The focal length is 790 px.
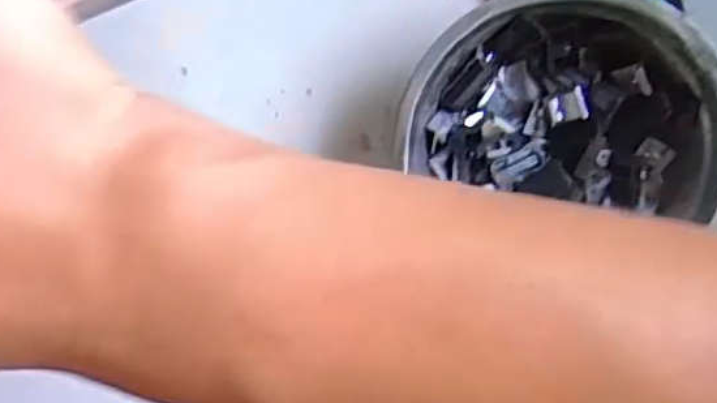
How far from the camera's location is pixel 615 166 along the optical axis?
0.467 m

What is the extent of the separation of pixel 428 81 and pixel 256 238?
0.320 metres

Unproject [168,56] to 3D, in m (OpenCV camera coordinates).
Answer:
(-0.121, -0.093, 0.498)

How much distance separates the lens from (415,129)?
0.455m

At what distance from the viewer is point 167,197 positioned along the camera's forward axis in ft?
0.444

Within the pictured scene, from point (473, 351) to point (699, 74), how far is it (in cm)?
35.1

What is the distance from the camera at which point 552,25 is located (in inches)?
17.63

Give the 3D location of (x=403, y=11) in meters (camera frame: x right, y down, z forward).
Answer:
(0.028, -0.119, 0.489)

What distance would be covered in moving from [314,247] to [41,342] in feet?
0.173

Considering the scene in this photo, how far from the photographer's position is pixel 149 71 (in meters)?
0.499

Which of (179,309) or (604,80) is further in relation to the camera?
(604,80)

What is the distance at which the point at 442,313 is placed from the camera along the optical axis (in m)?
0.132

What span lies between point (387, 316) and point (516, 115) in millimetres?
366

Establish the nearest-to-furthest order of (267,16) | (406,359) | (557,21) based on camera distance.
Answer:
(406,359) < (557,21) < (267,16)

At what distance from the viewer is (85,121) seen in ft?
0.466

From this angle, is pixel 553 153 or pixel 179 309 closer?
pixel 179 309

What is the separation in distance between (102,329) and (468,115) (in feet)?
1.184

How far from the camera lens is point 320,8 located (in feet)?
1.613

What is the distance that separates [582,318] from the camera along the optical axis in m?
0.130

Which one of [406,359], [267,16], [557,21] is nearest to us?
[406,359]

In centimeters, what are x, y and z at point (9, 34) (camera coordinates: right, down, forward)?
(-6.1, -2.9, 13.5)

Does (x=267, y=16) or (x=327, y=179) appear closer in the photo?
(x=327, y=179)

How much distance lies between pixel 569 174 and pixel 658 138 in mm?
55
